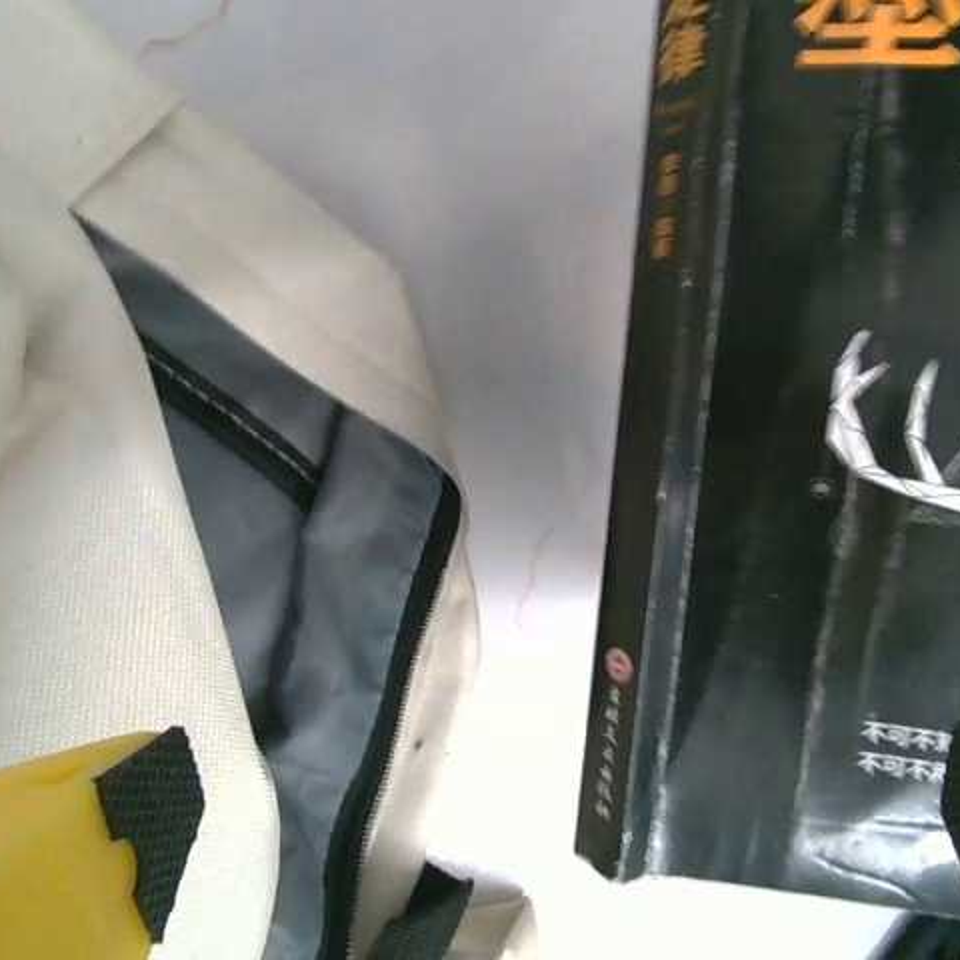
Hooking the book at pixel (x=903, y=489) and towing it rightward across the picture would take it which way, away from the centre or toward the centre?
Away from the centre.

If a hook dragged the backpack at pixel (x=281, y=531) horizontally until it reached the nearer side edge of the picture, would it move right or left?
Left.

